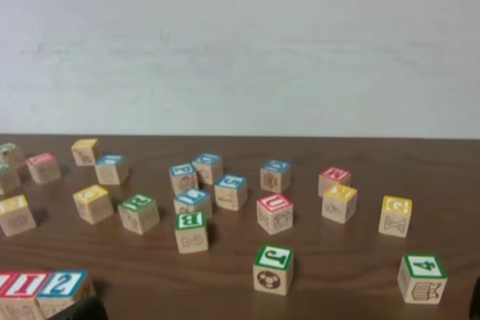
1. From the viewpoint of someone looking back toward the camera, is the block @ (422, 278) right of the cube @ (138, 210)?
No.
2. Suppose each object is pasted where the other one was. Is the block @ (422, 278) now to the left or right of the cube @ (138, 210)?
Left.
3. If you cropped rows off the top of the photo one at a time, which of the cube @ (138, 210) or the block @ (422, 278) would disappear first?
The cube.
